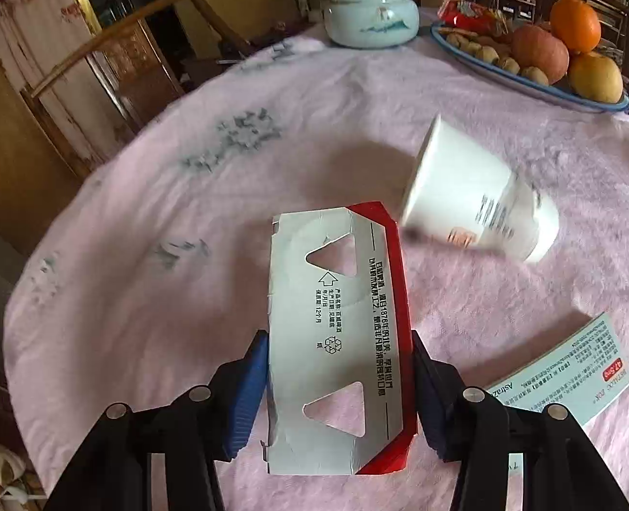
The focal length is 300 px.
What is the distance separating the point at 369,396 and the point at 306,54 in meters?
0.417

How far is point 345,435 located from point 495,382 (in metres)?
0.072

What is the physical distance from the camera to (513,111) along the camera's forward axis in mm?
214

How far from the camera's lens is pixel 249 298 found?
16.9 centimetres

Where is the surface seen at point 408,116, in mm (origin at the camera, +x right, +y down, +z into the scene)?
(78, -121, 229)

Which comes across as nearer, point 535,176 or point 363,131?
point 535,176

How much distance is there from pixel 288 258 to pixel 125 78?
796mm

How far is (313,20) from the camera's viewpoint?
5.226 feet

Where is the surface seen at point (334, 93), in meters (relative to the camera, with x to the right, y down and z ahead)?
(0.017, -0.166, 0.274)

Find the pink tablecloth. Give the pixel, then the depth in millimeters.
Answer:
[144, 271], 199 millimeters

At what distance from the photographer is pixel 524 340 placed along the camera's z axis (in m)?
0.120

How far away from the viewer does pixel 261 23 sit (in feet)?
5.038

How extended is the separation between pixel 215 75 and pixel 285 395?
2.026m

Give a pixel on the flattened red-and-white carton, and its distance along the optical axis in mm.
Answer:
[338,344], 109 mm

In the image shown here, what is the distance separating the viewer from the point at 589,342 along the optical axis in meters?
0.095

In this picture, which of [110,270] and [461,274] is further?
[110,270]

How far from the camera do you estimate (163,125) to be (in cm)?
28.8

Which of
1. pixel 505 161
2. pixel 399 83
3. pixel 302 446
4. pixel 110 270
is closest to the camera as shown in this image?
pixel 302 446

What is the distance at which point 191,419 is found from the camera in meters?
0.065
